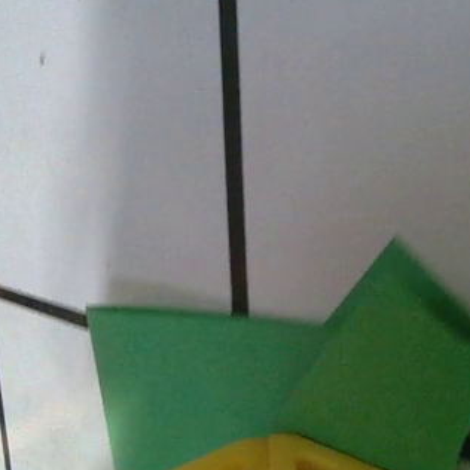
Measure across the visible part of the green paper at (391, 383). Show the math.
Physical size ≈ 2.7 cm
Edges: (361, 460), (433, 278)
Size in pixels = √((433 - 361)² + (460 - 278)²) = 196 px
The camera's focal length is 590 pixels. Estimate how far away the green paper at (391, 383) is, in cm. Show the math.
Depth = focal length · physical size / size in pixels = 590 · 2.7 / 196 = 8.1 cm
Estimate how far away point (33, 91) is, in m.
0.129
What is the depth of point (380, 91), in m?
0.074
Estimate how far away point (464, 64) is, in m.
0.066
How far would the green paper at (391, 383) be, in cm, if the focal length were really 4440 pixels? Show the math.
Depth = focal length · physical size / size in pixels = 4440 · 2.7 / 196 = 61.2 cm
